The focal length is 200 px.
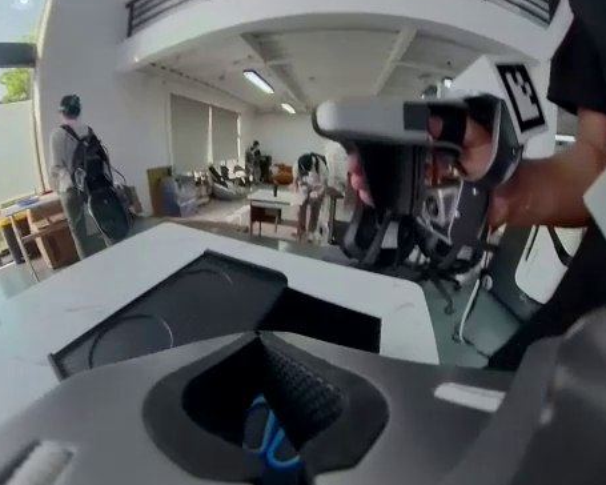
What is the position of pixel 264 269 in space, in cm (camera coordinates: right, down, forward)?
(-5.0, 3.7, 26.1)

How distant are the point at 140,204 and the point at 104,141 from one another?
1194mm

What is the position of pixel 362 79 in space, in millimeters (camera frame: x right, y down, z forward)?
(1337, -3186, 3354)

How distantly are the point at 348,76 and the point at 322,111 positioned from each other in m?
4.55

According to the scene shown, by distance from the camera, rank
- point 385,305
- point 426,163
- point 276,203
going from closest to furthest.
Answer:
1. point 426,163
2. point 385,305
3. point 276,203

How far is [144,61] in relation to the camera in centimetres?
160.5

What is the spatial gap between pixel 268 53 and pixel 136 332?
3.85m

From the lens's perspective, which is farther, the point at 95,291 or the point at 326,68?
the point at 326,68

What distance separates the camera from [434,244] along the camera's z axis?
51.47 inches

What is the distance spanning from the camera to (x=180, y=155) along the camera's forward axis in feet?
11.66

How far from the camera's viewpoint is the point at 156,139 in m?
2.80

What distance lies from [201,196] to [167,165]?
127.8 centimetres

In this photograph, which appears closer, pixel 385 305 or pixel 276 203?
pixel 385 305

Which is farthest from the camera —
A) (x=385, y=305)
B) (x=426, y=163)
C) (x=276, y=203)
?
(x=276, y=203)

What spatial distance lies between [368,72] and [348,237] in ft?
12.03

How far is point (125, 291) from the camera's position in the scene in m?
0.27

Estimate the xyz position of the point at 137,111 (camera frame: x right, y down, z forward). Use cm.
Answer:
(-262.8, -222.4, 222.2)

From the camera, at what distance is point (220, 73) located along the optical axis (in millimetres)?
3026

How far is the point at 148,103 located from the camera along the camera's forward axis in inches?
93.36

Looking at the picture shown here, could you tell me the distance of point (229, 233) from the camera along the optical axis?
2682mm

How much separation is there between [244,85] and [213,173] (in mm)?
2430

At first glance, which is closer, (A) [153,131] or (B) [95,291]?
(B) [95,291]

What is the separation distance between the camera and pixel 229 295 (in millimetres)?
220
